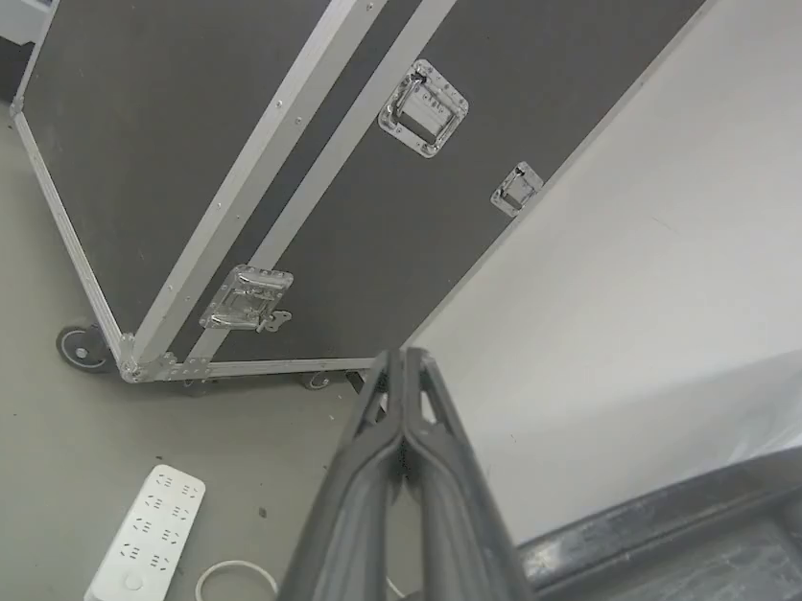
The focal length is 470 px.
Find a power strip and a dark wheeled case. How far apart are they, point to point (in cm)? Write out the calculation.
Power strip: pixel (146, 541), depth ≈ 70.0 cm
Dark wheeled case: pixel (277, 163), depth ≈ 67.0 cm
Difference in the image plane ≈ 59.7 cm
Depth difference = 70.0 − 67.0 = 3.0 cm
Total distance = √(difference in the image plane² + depth difference²) = √(59.7² + 3.0²) = 59.8 cm
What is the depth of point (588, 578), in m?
0.125
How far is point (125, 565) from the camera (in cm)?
65.3
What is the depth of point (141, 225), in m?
0.793
